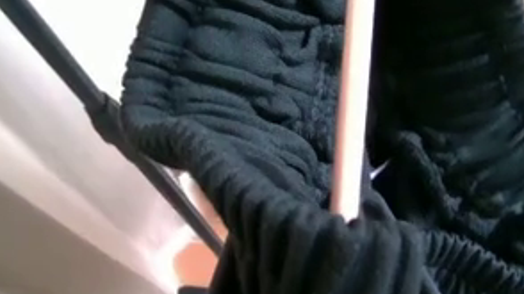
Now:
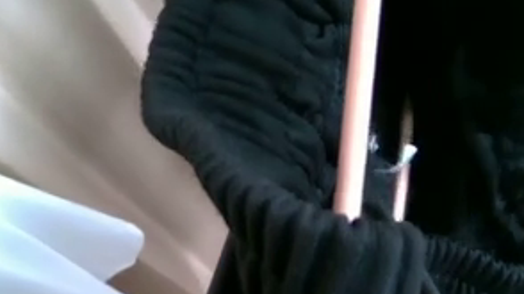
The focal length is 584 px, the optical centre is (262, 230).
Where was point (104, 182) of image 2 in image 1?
out of view
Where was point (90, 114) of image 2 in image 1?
out of view
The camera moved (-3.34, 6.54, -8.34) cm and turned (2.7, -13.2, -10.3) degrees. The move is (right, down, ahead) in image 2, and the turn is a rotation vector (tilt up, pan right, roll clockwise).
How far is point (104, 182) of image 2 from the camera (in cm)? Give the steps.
Match in image 1: out of view, so can't triangulate
Estimated depth ≈ 68.8 cm
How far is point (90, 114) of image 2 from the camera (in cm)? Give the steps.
Match in image 1: out of view, so can't triangulate
Estimated depth ≈ 64.3 cm
